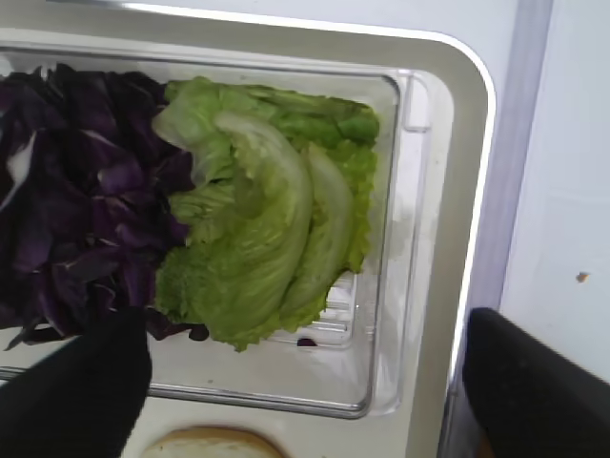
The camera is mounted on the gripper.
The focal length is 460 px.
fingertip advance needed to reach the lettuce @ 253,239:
78 mm
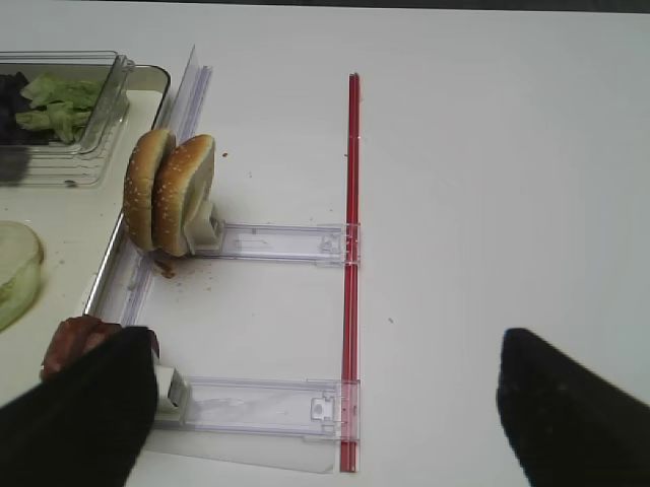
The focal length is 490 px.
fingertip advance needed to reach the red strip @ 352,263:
260 mm
